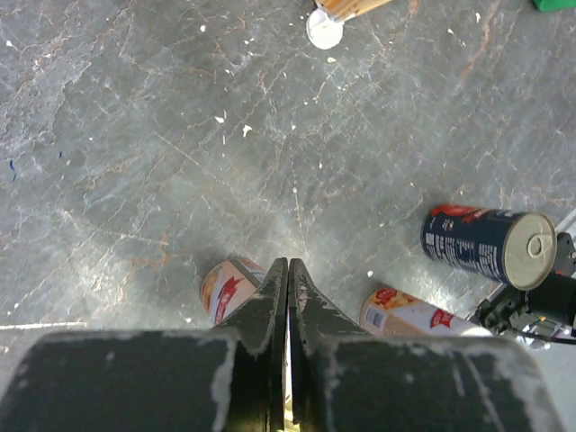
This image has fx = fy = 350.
Q1. How wide should I open the fingers to get around the labelled can located at (508,247), in mm?
A1. 66 millimeters

Q2. Range to the labelled can located at (508,247), in mm?
A2. 317 millimeters

